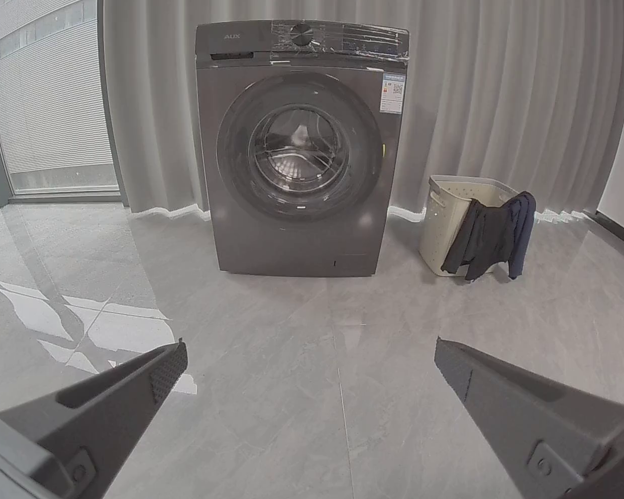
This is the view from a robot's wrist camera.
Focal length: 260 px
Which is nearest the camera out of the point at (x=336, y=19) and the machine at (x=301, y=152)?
the machine at (x=301, y=152)
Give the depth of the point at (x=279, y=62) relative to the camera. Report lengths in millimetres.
586 millimetres
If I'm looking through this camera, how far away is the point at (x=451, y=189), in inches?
42 inches
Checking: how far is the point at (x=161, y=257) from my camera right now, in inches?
42 inches
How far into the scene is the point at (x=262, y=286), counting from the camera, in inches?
38 inches
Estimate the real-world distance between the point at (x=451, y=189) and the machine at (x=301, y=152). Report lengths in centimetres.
72 centimetres
